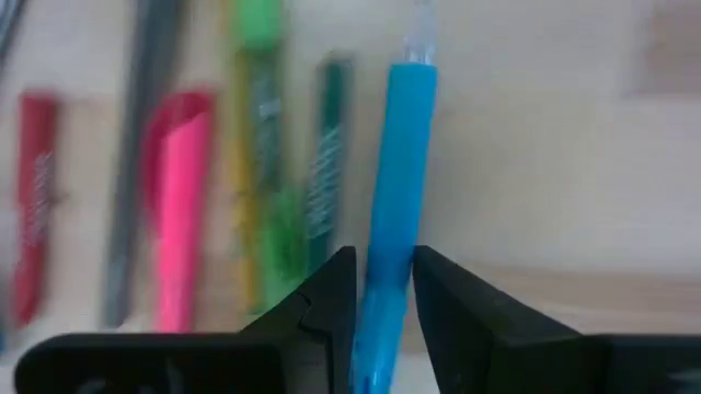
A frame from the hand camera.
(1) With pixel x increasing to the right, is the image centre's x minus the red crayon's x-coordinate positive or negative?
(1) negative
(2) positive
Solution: (2)
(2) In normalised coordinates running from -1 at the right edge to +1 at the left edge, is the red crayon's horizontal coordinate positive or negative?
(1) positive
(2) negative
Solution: (1)
